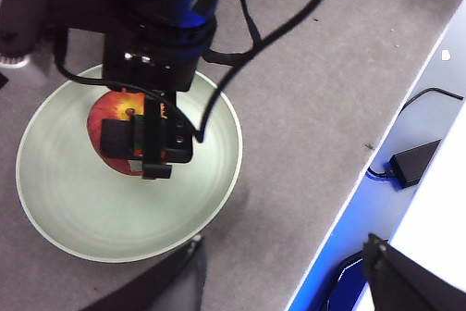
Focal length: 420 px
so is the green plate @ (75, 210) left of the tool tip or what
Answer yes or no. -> yes
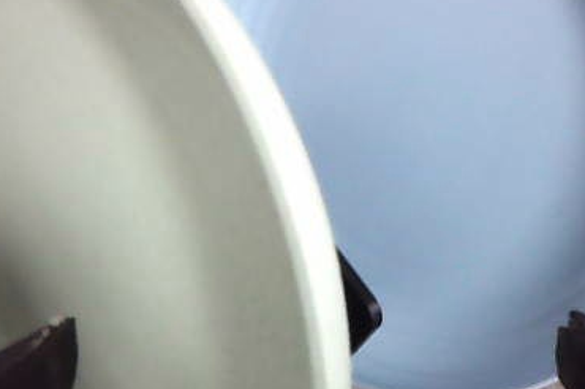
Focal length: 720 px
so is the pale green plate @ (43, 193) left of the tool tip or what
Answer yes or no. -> yes
